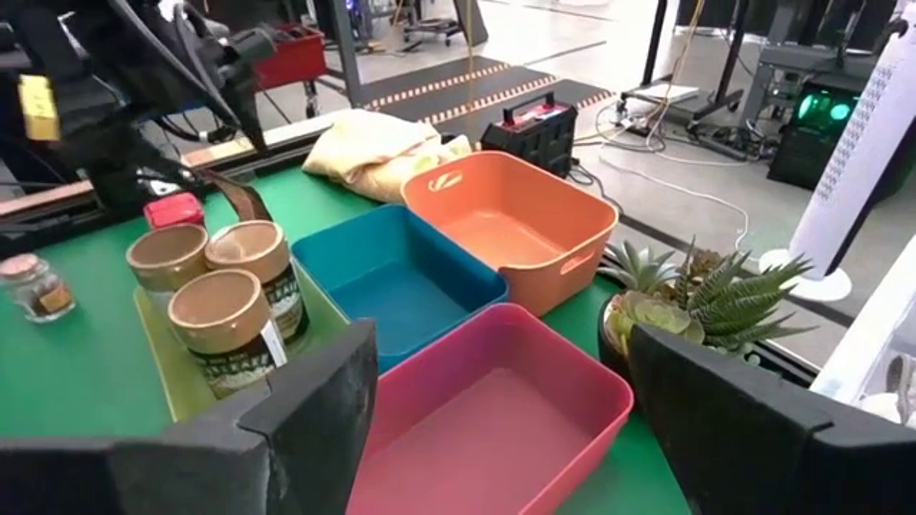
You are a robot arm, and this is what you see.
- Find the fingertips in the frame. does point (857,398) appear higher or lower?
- Lower.
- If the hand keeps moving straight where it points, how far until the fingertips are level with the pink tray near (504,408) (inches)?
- Approx. 8.0 inches.
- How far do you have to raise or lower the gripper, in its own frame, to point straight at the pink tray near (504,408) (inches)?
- Down by 7.1 inches.
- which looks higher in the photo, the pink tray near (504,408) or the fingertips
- The fingertips.
